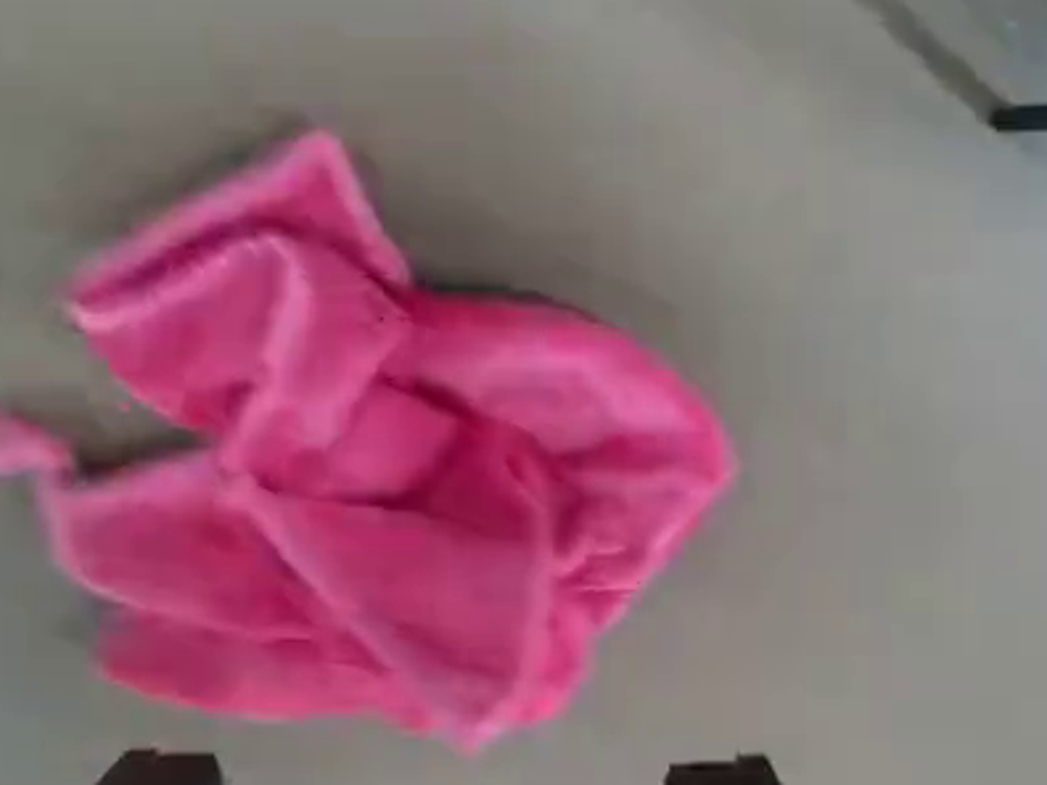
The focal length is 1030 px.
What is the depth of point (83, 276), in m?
0.222
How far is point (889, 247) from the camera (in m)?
0.240
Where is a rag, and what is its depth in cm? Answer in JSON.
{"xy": [382, 498], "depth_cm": 22.9}
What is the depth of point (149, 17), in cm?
19.9
